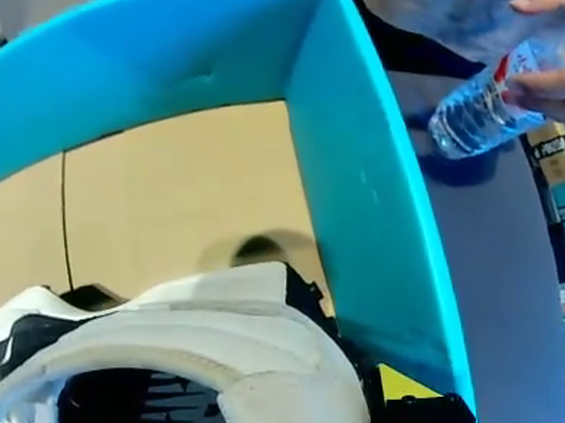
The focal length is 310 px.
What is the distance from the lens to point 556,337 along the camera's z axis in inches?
10.18

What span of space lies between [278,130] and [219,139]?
0.164 feet

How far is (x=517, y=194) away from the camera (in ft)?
0.980

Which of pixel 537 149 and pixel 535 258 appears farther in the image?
pixel 537 149

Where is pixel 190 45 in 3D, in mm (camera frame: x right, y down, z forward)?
(-66, -108, 176)

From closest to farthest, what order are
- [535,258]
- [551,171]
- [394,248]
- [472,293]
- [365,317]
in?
[394,248] → [365,317] → [472,293] → [535,258] → [551,171]

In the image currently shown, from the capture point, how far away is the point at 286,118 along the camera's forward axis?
264 millimetres

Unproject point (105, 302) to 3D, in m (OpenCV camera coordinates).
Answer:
(-0.143, 0.063, 0.206)

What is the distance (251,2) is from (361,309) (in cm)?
20.3

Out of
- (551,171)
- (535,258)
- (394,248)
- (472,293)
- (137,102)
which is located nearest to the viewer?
(394,248)

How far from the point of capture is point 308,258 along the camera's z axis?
0.775 feet

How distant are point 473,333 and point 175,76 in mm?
349

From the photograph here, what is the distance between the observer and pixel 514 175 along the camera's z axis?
1.000ft

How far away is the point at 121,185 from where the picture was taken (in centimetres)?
22.9

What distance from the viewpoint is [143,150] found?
0.783ft

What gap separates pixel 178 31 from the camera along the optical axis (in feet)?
0.524

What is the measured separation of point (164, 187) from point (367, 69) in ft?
0.574

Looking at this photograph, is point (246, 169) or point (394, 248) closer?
point (394, 248)

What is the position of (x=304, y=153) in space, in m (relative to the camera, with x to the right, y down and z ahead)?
(0.016, -0.044, 0.235)

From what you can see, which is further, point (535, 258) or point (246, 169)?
point (535, 258)

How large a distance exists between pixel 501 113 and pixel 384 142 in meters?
0.157

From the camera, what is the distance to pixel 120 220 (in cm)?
22.3

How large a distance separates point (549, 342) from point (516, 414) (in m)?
0.110
